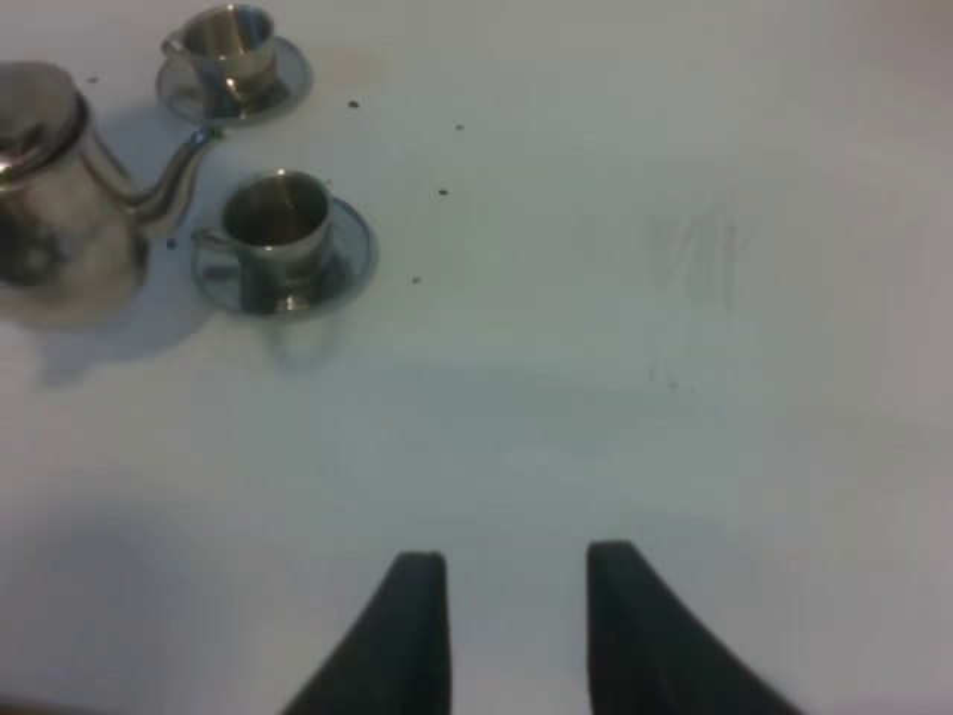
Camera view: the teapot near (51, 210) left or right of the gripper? left
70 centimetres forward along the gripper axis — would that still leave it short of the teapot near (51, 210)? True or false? false
